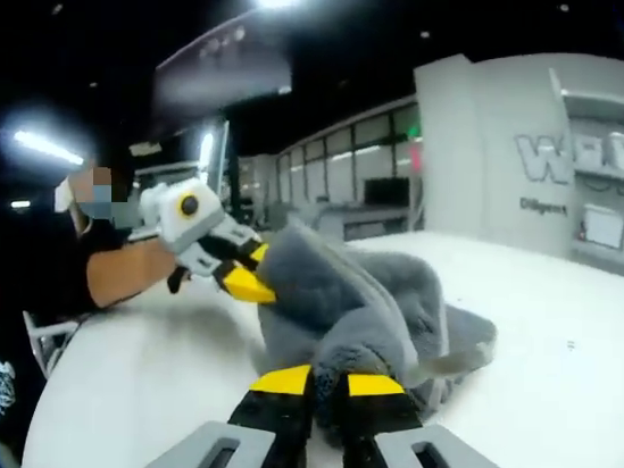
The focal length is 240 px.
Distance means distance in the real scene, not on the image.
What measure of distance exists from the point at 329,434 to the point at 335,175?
4910 millimetres

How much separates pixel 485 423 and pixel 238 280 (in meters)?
0.25

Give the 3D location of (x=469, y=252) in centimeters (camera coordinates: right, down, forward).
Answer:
(48.4, 4.6, 62.5)

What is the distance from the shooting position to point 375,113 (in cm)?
368.0

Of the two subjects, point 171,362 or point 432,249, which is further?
point 432,249

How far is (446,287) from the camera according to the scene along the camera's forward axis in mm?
389

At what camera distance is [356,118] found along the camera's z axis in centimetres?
411.0

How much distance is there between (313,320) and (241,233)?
0.13 m

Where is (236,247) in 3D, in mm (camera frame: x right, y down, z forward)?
(-77, 13, 240)

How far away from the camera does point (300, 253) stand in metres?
0.18

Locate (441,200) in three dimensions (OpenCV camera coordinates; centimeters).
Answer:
(140.7, -39.6, 235.6)

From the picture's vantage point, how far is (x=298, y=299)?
182 mm

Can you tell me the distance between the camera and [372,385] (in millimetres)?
82

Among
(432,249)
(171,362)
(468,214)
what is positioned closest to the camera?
(171,362)

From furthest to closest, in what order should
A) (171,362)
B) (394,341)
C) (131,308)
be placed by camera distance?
1. (131,308)
2. (171,362)
3. (394,341)

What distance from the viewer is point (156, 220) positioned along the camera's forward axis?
9.08 inches

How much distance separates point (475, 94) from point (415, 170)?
1190 millimetres

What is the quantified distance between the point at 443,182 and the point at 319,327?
2638 mm

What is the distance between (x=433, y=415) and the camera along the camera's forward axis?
0.421 ft

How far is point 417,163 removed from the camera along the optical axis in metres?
2.44

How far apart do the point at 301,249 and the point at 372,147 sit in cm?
421.3

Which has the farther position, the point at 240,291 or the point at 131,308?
the point at 131,308

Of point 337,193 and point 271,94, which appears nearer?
point 271,94
